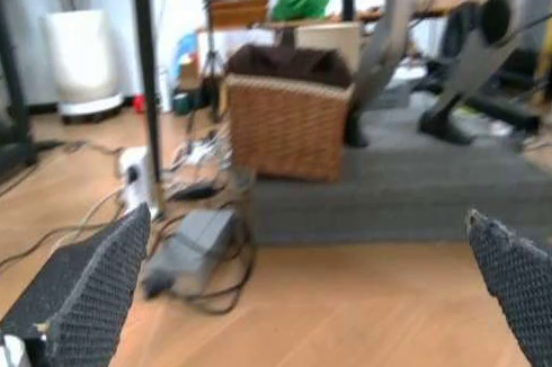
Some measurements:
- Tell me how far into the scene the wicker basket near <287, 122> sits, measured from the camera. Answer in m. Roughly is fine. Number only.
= 0.93
